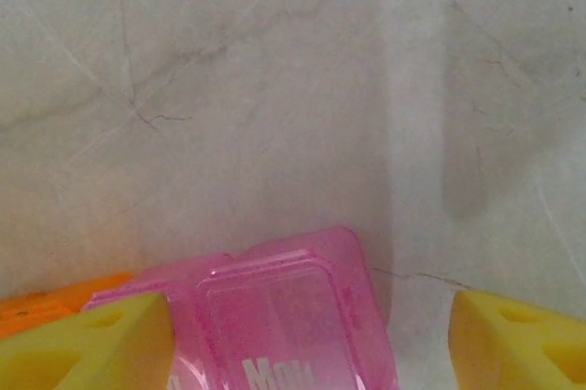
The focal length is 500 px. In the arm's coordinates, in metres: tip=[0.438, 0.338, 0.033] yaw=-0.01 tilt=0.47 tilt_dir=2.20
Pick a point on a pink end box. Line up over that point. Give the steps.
Pink end box: at (285, 351)
Going straight down, the gripper lands at: (308, 319)
Gap right in the picture ≈ -0.003 m
Gap up in the picture ≈ -0.004 m
Picture right, in the arm's axes = (cos(yaw), sin(yaw)) = (cos(-0.01), sin(-0.01)) = (1.000, -0.010)
Picture up, in the arm's axes = (-sin(yaw), cos(yaw)) = (0.010, 1.000)
Move = gap right × picture right + gap up × picture up = -0.003 × (1.000, -0.010) + (-0.004) × (0.010, 1.000) = (-0.003, -0.004) m
Target = tip + move = (0.438, 0.338) + (-0.003, -0.004) = (0.435, 0.334) m
Distance to move = √((-0.003)² + (-0.004)²) = 0.005 m
Lined up before the move (within 0.02 m)? 0.005 < 0.02, so yes
